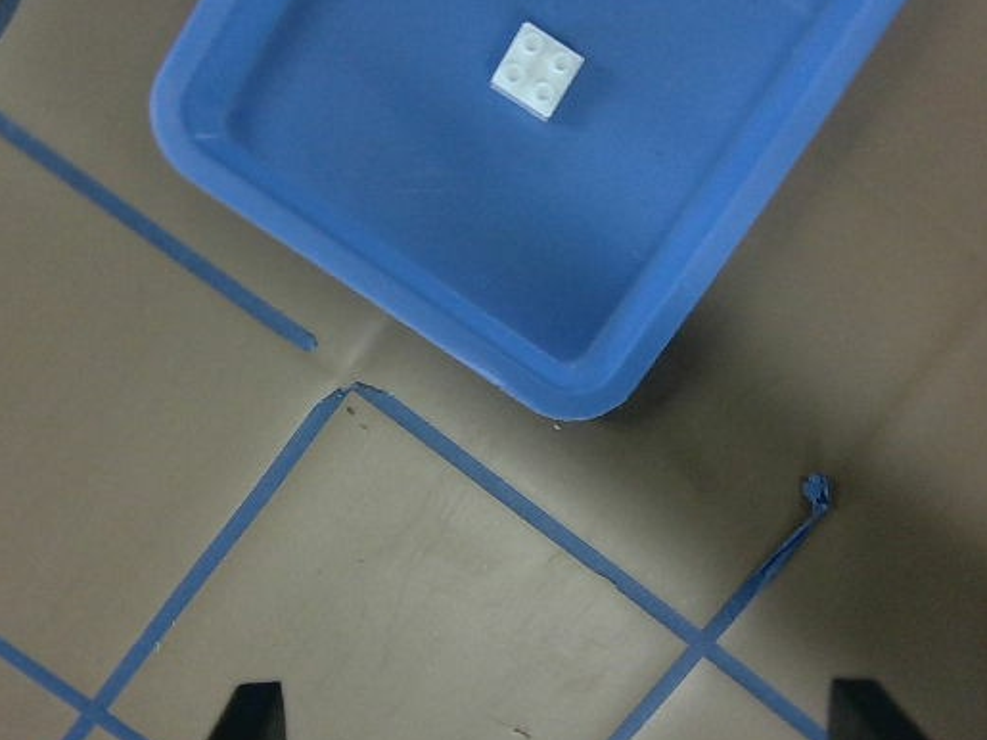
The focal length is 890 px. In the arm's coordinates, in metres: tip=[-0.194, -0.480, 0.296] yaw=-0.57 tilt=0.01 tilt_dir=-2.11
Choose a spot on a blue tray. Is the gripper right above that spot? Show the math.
Blue tray: at (326, 100)
Where the gripper would land: (519, 411)
Gap right in the image ≈ -0.093 m
Gap up in the image ≈ 0.159 m
Image right, in the arm's axes = (cos(yaw), sin(yaw)) = (cos(-0.57), sin(-0.57)) = (0.842, -0.540)
Image up, in the arm's axes = (-sin(yaw), cos(yaw)) = (0.540, 0.842)
Move = gap right · image right + gap up · image up = -0.093 · (0.842, -0.540) + 0.159 · (0.540, 0.842) = (0.008, 0.184) m
Goal = tip + move = (-0.194, -0.480) + (0.008, 0.184) = (-0.186, -0.296) m
Length of the move = √(0.008² + 0.184²) = 0.184 m
Lined up (within 0.02 m)? 0.184 ≥ 0.02, so no
